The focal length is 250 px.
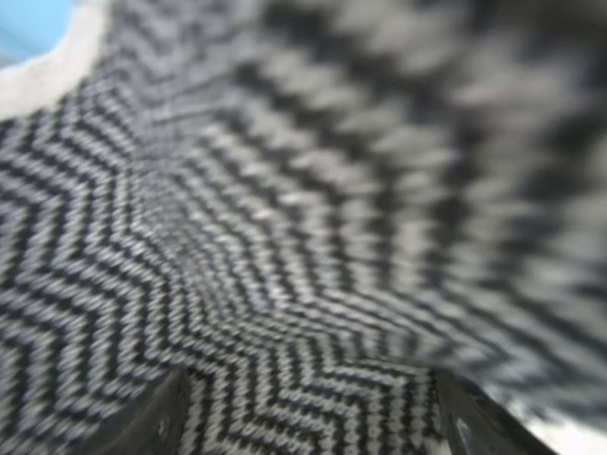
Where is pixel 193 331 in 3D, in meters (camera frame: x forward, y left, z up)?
(0.109, 0.047, -0.042)

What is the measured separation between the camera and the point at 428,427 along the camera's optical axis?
0.09 meters

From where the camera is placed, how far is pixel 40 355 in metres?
0.10

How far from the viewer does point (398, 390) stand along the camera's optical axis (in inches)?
3.78

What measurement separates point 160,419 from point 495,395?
10.4 centimetres

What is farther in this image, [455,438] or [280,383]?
[280,383]

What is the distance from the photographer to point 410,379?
3.81 inches

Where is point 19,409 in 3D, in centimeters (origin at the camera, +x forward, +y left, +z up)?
(9.3, 10.3, -6.2)

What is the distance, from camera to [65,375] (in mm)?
99

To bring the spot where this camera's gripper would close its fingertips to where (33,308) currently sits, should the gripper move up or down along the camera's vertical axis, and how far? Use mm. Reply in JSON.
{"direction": "up", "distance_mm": 23}

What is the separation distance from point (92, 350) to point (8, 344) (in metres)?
0.03

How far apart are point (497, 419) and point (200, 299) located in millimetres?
107

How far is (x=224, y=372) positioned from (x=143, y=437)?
3.1cm

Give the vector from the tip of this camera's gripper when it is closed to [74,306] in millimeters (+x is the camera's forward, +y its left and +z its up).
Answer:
(9, 93, 22)

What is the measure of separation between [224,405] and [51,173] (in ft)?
0.35

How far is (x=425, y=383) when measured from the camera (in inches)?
3.80

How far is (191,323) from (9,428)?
65 mm

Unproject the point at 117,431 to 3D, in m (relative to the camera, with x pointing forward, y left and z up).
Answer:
(0.064, 0.047, -0.049)

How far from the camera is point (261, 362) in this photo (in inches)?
4.06

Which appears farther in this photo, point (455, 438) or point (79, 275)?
point (79, 275)

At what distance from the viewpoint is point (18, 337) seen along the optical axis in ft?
0.32

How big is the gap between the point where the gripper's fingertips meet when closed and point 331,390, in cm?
1.3

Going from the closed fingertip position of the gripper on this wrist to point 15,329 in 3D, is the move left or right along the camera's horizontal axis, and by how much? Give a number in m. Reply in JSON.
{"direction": "left", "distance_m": 0.109}

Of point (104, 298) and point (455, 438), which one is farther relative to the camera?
point (104, 298)

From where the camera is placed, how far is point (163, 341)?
0.11 m
